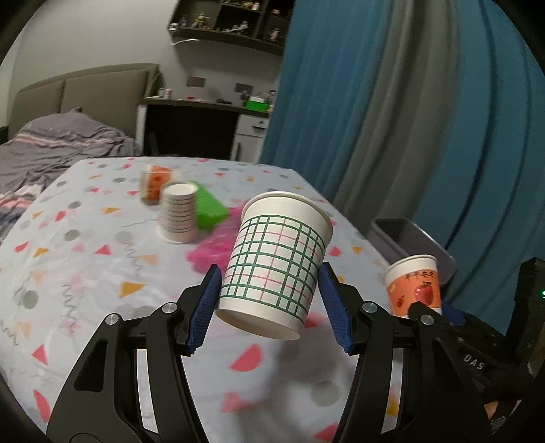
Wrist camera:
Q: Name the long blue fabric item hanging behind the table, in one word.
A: Curtain
Q: Give me the range from the camera to the point at column 314, row 320.
A: 23 cm
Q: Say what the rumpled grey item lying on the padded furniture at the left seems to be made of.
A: Fabric
Q: Work out how far the point at column 436, row 165 is from the camera's viewpoint.
A: 44 cm
Q: Which one's nearer, the point at column 149, row 328 or the green box at column 209, row 208?
A: the point at column 149, row 328
Q: camera to the point at column 430, row 315 distance pls
A: 6 cm
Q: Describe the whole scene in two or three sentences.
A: A black gripper holds a patterned cylindrical object above a long table with a white, colourfully patterned cover. Several items, including a white cylinder and something bright pink, sit on the table, with a dark container near its right edge. Long blue curtains hang behind it, and a grey padded seat or bed and some shelves are in the background.
